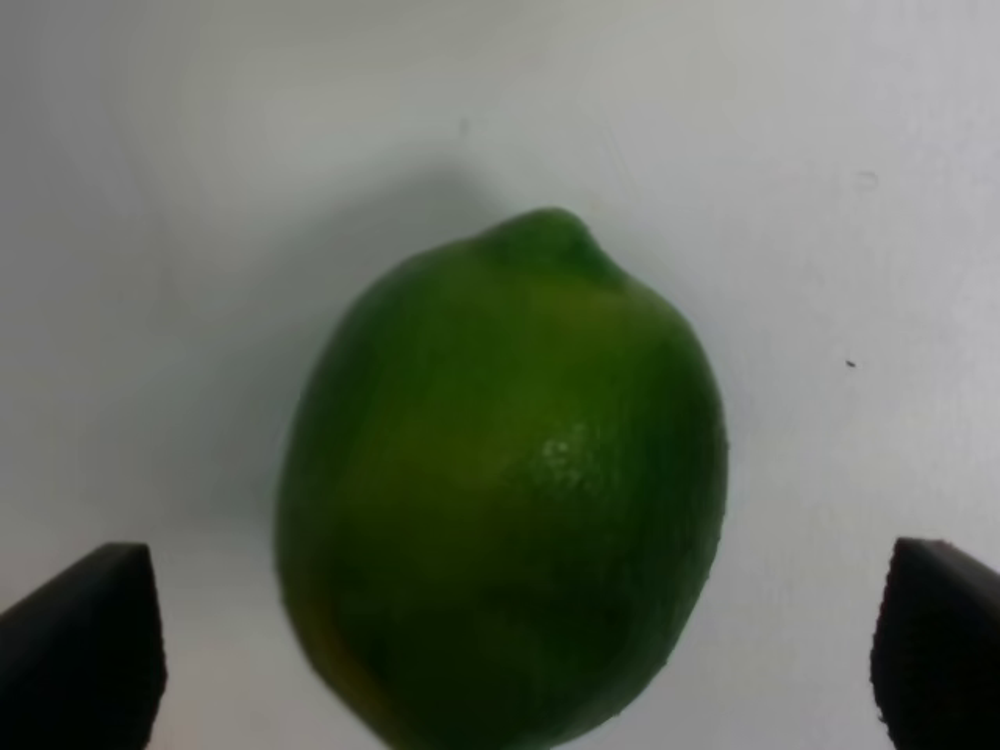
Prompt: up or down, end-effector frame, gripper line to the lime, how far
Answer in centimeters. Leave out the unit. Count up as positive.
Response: 1.7

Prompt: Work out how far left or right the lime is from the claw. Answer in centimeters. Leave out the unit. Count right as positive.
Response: -0.3

